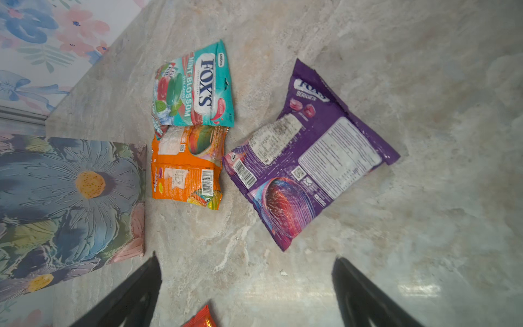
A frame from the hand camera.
Prompt: From the camera's view, the space between the purple packet seen at column 300, row 160 and the teal packet seen at column 193, row 96 lies on which side of the teal packet seen at column 193, row 96, right or left?
Response: right

Prompt: To drag the orange snack packet seen at column 188, row 151 away from the purple packet seen at column 300, row 160, should I pull it rightward in the picture?
Response: no

Prompt: Quick one, camera's view: which side of the teal packet seen at column 193, row 96 is farther from the gripper, left or right?
Response: left

